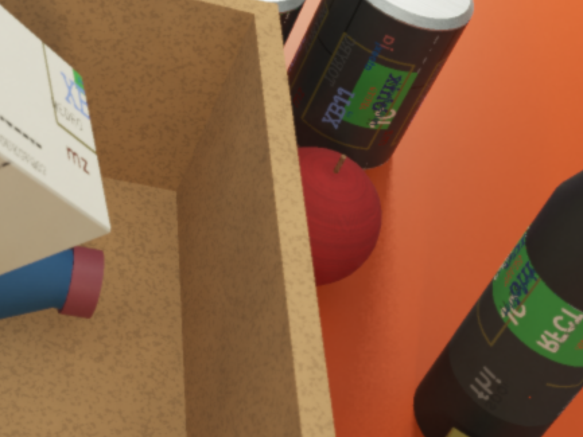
### Which is closer to the camera if you compare the can at (376,47) and point (494,351)?
Point (494,351), by the look of it.

### Which is closer to the camera if you compare point (404,168) and point (143,10)?
Point (143,10), by the look of it.

### Which is closer to the camera if you compare point (167,240) and point (84,172)?
Point (84,172), by the look of it.

### I need to know if point (162,69) is closer than 40 centimetres to the camera.
no

### I want to know how far point (111,167) is from the camera.
The depth is 67.2 centimetres.

### How far do you reckon the can at (376,47) is from point (162,69)?
12.0 centimetres or so.

